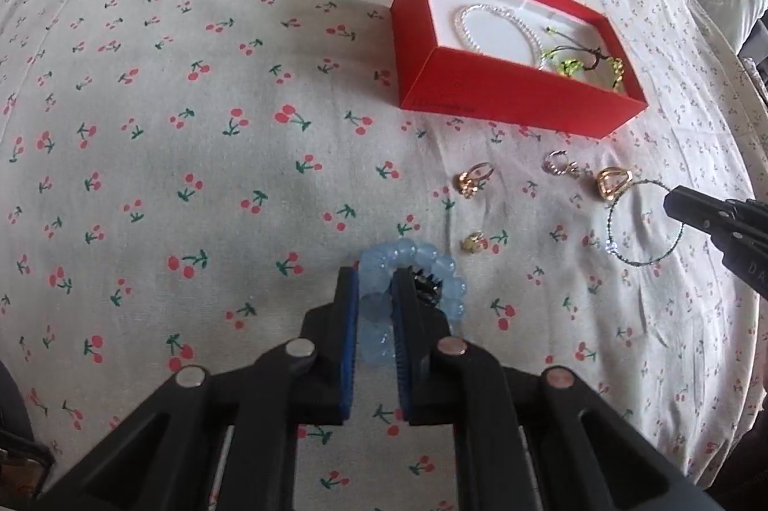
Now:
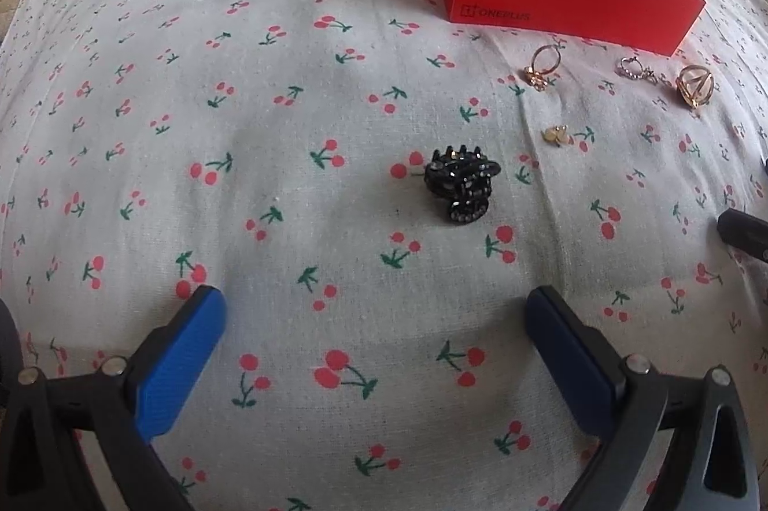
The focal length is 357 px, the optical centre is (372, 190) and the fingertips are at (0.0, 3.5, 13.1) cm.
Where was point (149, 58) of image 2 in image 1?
[112, 124]
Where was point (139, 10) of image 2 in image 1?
[94, 43]
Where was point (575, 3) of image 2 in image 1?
[519, 103]
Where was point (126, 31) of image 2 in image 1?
[83, 72]
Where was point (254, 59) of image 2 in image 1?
[219, 152]
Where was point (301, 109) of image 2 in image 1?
[266, 220]
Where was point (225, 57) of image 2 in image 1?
[190, 143]
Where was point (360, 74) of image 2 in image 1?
[317, 187]
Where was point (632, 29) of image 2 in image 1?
[568, 122]
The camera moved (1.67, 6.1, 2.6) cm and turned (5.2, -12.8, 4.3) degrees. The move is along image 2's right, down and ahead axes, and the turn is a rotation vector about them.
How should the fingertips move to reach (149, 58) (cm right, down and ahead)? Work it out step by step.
In image 1: (112, 124)
Lens distortion: too large to triangulate
Depth ≈ 16.1 cm
Right of the camera ≈ -12.5 cm
Down from the camera ≈ -7.4 cm
From the fingertips = (right, down, depth) − fingertips = (-12.5, -7.4, 16.1) − (0.0, 3.5, 13.1) = (-12.5, -10.9, 3.0) cm
Between the fingers? no
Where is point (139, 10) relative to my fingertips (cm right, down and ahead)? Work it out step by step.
In image 1: (94, 43)
Lens distortion: too large to triangulate
Depth ≈ 19.5 cm
Right of the camera ≈ -17.1 cm
Down from the camera ≈ -13.2 cm
From the fingertips = (right, down, depth) − fingertips = (-17.1, -13.2, 19.5) − (0.0, 3.5, 13.1) = (-17.1, -16.7, 6.4) cm
Between the fingers? no
